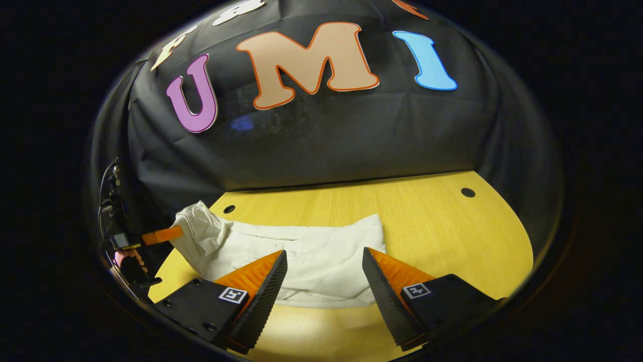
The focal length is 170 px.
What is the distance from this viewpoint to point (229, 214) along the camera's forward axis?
52.3 centimetres

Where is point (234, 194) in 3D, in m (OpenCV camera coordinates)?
(-0.397, 0.049, 0.650)

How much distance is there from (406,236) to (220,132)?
63.2 centimetres

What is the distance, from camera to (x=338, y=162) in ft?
1.651

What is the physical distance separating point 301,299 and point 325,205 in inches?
12.64

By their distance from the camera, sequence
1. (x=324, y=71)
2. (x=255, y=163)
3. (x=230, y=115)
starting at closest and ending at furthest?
1. (x=324, y=71)
2. (x=230, y=115)
3. (x=255, y=163)

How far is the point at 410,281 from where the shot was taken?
0.259 ft

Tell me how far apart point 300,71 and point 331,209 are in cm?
45.3

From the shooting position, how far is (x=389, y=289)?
0.245 feet

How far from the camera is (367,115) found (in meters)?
0.398

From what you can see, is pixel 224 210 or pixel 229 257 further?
pixel 224 210

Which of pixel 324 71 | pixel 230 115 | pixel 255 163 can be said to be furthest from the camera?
pixel 255 163

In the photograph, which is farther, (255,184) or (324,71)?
(255,184)

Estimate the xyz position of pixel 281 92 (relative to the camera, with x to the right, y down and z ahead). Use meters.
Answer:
(-0.108, -0.280, 0.352)

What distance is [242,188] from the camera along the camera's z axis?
2.054ft

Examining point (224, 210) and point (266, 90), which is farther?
point (224, 210)

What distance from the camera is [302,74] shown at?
32.1 cm

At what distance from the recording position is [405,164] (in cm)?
48.7

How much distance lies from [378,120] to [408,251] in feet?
1.276

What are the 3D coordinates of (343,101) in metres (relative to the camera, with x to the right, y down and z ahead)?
(0.057, -0.253, 0.376)

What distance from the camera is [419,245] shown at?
0.298 metres

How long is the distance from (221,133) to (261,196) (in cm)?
31.1

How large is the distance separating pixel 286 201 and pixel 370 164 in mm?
318
